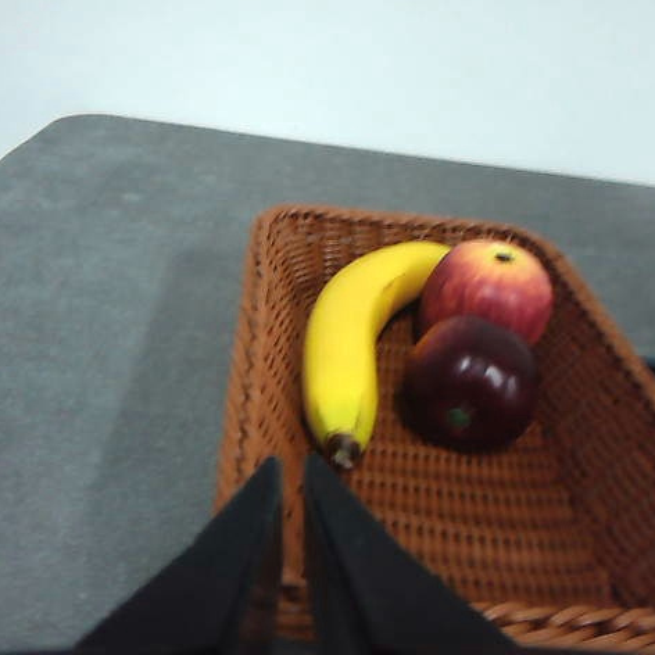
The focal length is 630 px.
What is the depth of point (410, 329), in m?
0.390
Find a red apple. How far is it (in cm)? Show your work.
Location: (489, 283)
Endpoints: (427, 281), (552, 297)
Size in the image = √((552 − 427)² + (297 − 281)²) = 126 px
Physical size ≈ 6.7 cm
Distance from the camera = focal length × physical size / size in the image = 630 × 6.7 / 126 = 33.5 cm
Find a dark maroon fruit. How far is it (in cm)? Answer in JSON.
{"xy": [471, 383], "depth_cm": 28.5}
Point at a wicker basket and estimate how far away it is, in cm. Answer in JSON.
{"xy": [254, 351], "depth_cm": 27.4}
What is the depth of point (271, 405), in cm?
27.5
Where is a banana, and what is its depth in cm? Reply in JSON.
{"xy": [346, 351], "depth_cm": 30.4}
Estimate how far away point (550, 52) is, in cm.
64.5
